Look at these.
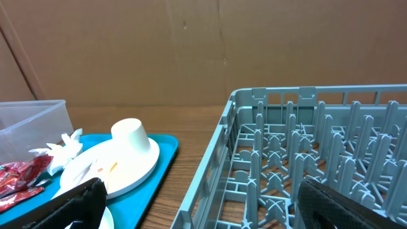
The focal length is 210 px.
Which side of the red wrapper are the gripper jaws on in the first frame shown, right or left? right
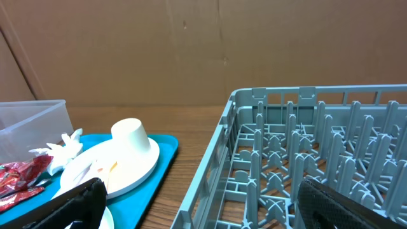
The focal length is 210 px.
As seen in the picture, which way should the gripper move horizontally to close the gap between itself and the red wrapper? left
